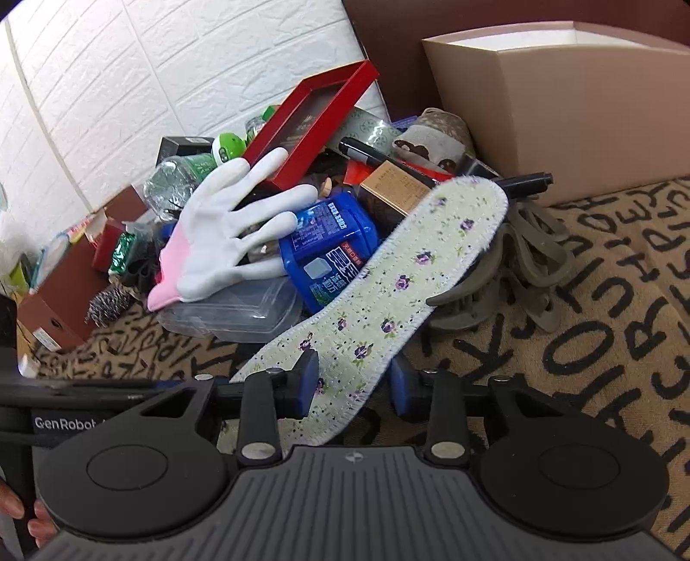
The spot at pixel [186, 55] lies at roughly 0.37m from the camera.
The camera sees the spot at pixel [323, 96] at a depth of 0.28m.
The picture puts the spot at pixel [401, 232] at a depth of 0.18m.
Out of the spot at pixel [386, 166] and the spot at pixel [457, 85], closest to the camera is the spot at pixel [386, 166].
